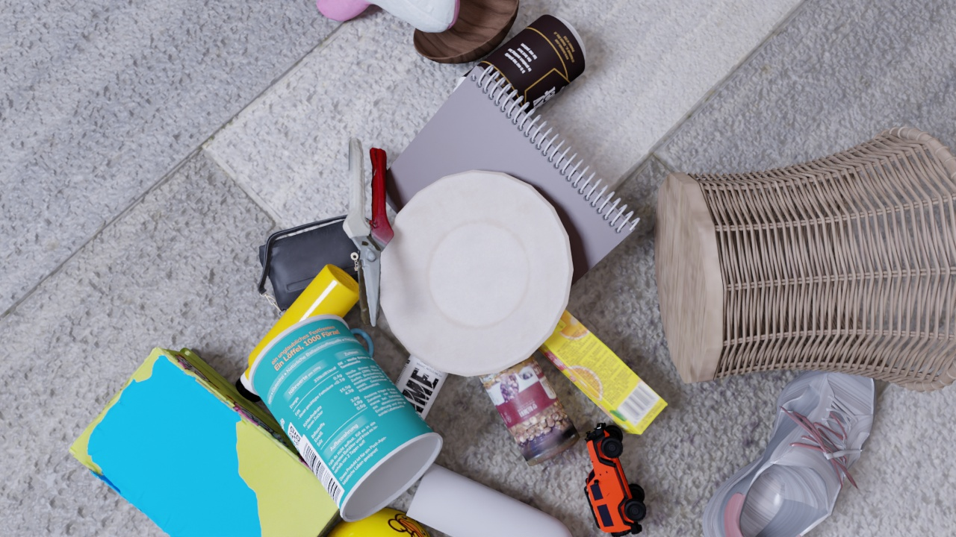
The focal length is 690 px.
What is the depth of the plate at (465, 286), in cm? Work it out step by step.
Edge pixels: (477, 171), (477, 376)
Real size ≈ 19.0 cm
Size in the image = 376 - 171 = 205 px
Distance = focal length · real size / size in the image = 690 · 19.0 / 205 = 64.0 cm
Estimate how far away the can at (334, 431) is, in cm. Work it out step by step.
Edge pixels: (276, 337), (403, 493)
Real size ≈ 17.2 cm
Size in the image = √((403 - 276)² + (493 - 337)²) = 201 px
Distance = focal length · real size / size in the image = 690 · 17.2 / 201 = 59.0 cm
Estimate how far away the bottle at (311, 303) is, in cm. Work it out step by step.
Edge pixels: (348, 275), (248, 391)
Real size ≈ 14.2 cm
Size in the image = √((348 - 248)² + (391 - 275)²) = 153 px
Distance = focal length · real size / size in the image = 690 · 14.2 / 153 = 64.0 cm
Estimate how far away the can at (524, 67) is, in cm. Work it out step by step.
Edge pixels: (476, 67), (585, 51)
Real size ≈ 11.3 cm
Size in the image = √((585 - 476)² + (67 - 51)²) = 110 px
Distance = focal length · real size / size in the image = 690 · 11.3 / 110 = 70.9 cm
